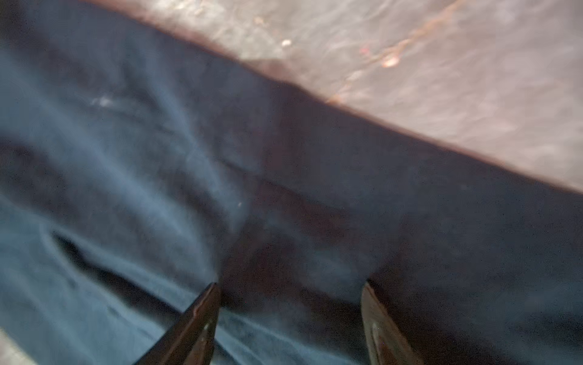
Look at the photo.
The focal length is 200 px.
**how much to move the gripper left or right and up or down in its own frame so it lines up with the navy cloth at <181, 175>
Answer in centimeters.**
Aligning the claw with the navy cloth at <181, 175> in the gripper frame takes 4.8 cm left and 4.6 cm up.

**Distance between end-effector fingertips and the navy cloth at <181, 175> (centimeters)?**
The navy cloth at <181, 175> lies roughly 7.1 cm from the fingertips.

